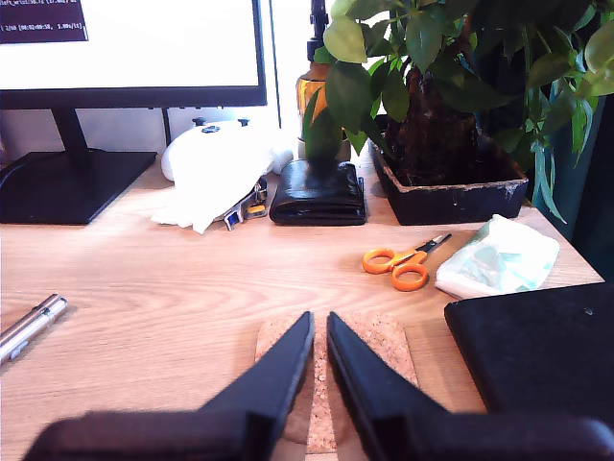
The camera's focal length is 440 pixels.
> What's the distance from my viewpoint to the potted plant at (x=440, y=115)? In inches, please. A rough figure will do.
The camera is 17 in from the potted plant at (x=440, y=115).
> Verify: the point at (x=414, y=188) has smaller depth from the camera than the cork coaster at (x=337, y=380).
No.
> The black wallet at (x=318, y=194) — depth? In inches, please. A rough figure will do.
It's roughly 17 in from the lens.
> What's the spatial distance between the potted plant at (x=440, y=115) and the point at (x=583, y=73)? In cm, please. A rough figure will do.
Close to 13 cm.
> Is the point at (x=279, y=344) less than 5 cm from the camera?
No.
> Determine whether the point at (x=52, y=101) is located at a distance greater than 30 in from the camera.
No.
